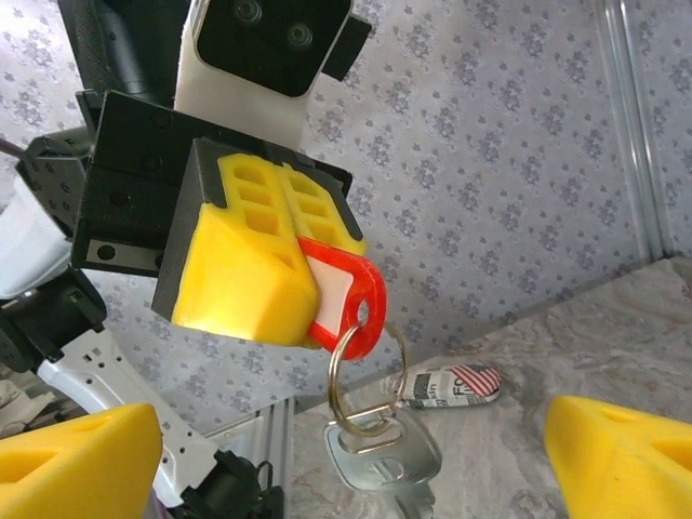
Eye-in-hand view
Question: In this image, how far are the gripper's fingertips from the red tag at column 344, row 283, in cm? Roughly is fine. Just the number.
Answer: 3

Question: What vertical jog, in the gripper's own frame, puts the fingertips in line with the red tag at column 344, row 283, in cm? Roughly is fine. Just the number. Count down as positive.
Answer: -3

